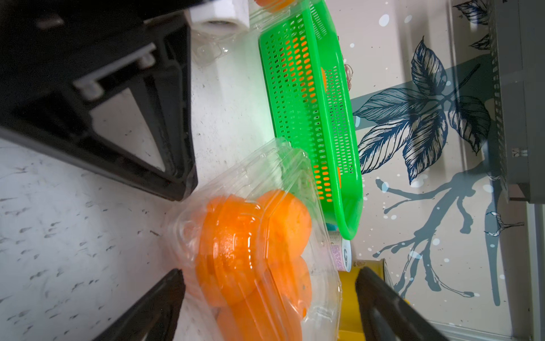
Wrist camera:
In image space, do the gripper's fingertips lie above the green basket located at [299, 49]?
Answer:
no
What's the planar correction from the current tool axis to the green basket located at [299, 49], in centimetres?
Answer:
right: 3.8 centimetres, then up: 10.8 centimetres
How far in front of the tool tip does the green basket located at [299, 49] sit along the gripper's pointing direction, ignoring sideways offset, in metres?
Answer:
approx. 0.247 metres
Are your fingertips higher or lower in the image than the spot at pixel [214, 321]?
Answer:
higher
